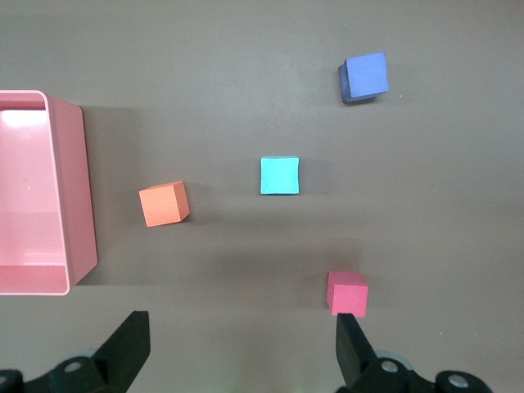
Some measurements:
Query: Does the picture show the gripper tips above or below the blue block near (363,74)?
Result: The gripper tips appear below the blue block near (363,74) in the picture.
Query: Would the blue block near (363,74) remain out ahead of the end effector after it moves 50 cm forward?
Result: No
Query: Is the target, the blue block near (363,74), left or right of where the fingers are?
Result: I'm going with right.
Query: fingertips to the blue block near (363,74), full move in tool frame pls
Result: Go 16.0 cm to the right, 22.5 cm up and 33.7 cm forward.
